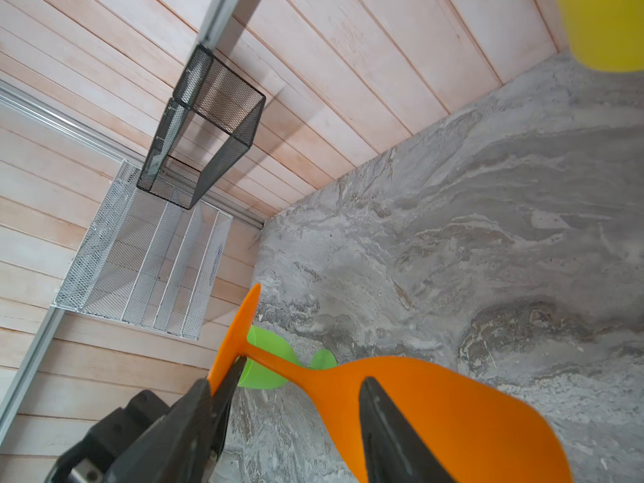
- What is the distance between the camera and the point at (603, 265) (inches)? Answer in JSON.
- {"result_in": 11.7}
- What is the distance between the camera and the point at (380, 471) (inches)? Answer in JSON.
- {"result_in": 3.3}
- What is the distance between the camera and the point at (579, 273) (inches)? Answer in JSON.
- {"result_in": 12.1}
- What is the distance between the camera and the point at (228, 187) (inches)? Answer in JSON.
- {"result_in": 32.3}
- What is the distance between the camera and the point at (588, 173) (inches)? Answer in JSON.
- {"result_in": 13.1}
